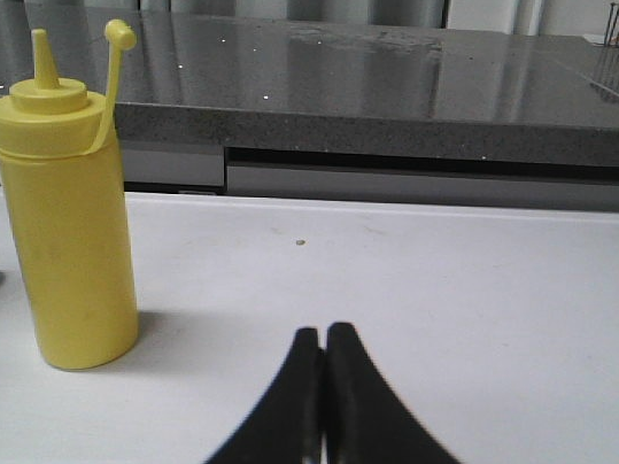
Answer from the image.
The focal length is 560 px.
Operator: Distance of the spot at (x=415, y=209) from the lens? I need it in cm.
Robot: About 58.8 cm.
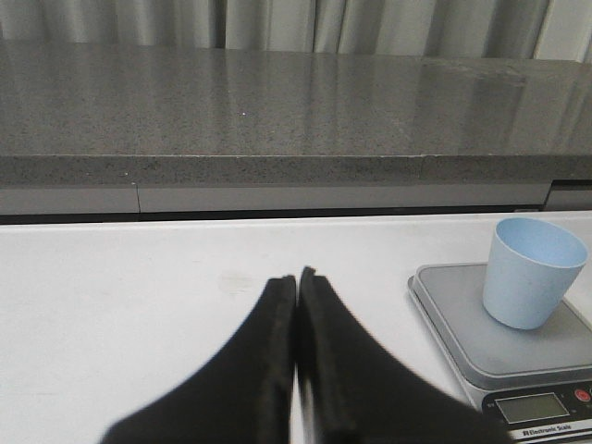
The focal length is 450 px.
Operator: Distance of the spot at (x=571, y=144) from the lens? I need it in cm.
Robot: About 66.5 cm.
